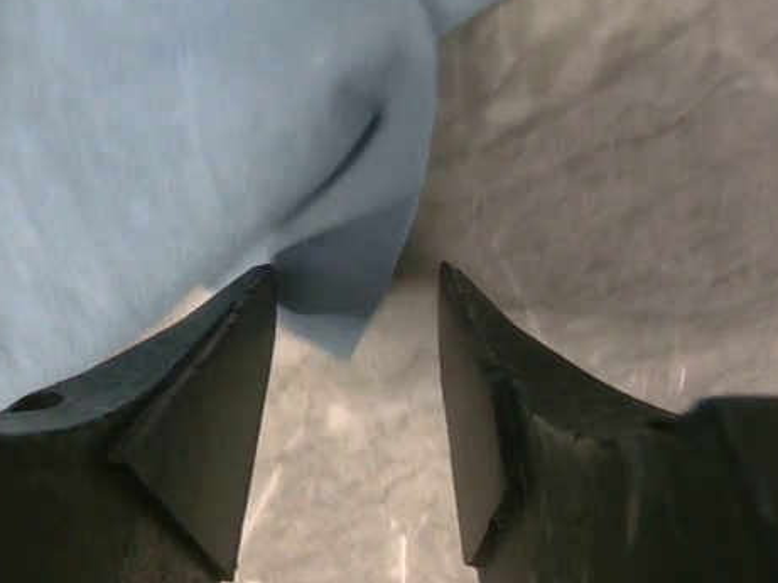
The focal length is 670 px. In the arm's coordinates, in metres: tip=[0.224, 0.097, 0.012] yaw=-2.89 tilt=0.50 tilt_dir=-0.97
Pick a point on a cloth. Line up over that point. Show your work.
Cloth: at (130, 32)
Spot straight below the gripper: (356, 280)
Error right in the picture ≈ -0.046 m
Error up in the picture ≈ 0.055 m
Picture right, in the arm's axes = (cos(yaw), sin(yaw)) = (cos(-2.89), sin(-2.89)) = (-0.969, -0.249)
Picture up, in the arm's axes = (-sin(yaw), cos(yaw)) = (0.249, -0.969)
Move = error right * picture right + error up * picture up = -0.046 * (-0.969, -0.249) + 0.055 * (0.249, -0.969) = (0.058, -0.042) m
New position = tip + move = (0.224, 0.097) + (0.058, -0.042) = (0.282, 0.055) m
Distance to move = sqrt(0.058^2 + (-0.042)^2) = 0.072 m
Lined up before the move (within 0.02 m)? 0.072 >= 0.02, so no
